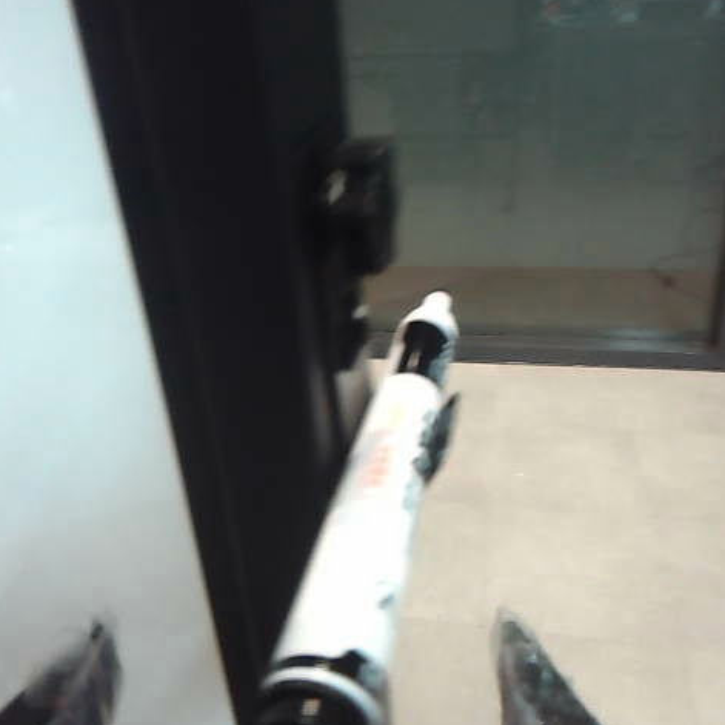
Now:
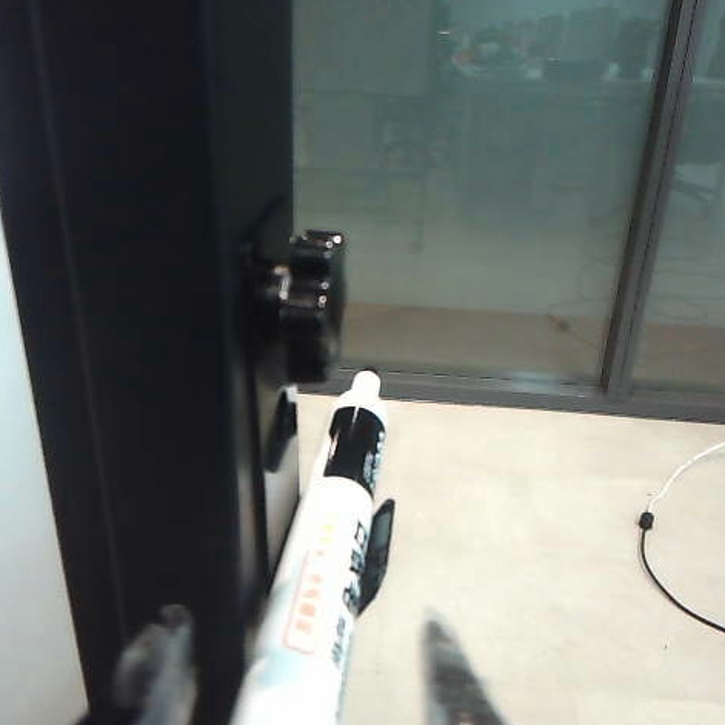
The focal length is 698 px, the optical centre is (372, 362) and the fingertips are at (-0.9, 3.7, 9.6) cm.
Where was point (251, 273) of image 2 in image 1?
[307, 175]
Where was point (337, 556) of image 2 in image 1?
[407, 433]
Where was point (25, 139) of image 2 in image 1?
[117, 75]
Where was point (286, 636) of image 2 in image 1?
[360, 489]
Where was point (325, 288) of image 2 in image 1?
[375, 186]
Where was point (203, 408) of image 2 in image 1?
[276, 300]
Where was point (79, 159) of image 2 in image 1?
[159, 87]
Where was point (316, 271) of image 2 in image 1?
[366, 173]
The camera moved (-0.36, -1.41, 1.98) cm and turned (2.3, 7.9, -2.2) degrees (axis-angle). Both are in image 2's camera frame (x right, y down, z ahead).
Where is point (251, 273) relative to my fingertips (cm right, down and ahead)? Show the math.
Same point in image 1: (307, 175)
Lens distortion: small
Without the rotation = (307, 175) rotated by (-2.3, -7.9, 2.2) degrees = (216, 197)
Shift in y = 197 - 273 = -76 px
Pixels from centre = 197 - 362 = -165 px
Depth = (focal length · move down - pixels from centre · move ahead) / shift = (698 · (-1.41) - (-165) · 1.98) / (-76) = (-984.18 - (-326.7)) / (-76) = -657.48 / (-76) = 8.7 cm
Right of the camera = (x - centre x) · depth / focal length = (251 - 372) · 8.7 / 698 = -1.5 cm
Down from the camera = (y - centre y) · depth / focal length = (273 - 362) · 8.7 / 698 = -1.1 cm
Offset = (right, down, depth) - fingertips = (-1.5, -1.1, 8.7) - (-0.9, 3.7, 9.6) = (-0.6, -4.8, -0.9) cm
Would the fingertips close on that exact spot? no
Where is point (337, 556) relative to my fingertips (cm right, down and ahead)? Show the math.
Same point in image 1: (407, 433)
Lens distortion: small
Without the rotation = (407, 433) rotated by (-2.3, -7.9, 2.2) degrees = (307, 461)
Shift in y = 461 - 556 = -95 px
Pixels from centre = 461 - 362 = 99 px
Depth = (focal length · move down - pixels from centre · move ahead) / shift = (698 · (-1.41) - 99 · 1.98) / (-95) = (-984.18 - 196.02) / (-95) = -1180.2 / (-95) = 12.4 cm
Right of the camera = (x - centre x) · depth / focal length = (337 - 372) · 12.4 / 698 = -0.6 cm
Down from the camera = (y - centre y) · depth / focal length = (556 - 362) · 12.4 / 698 = 3.4 cm
Offset = (right, down, depth) - fingertips = (-0.6, 3.4, 12.4) - (-0.9, 3.7, 9.6) = (0.3, -0.3, 2.8) cm
Would the fingertips close on that exact spot? no
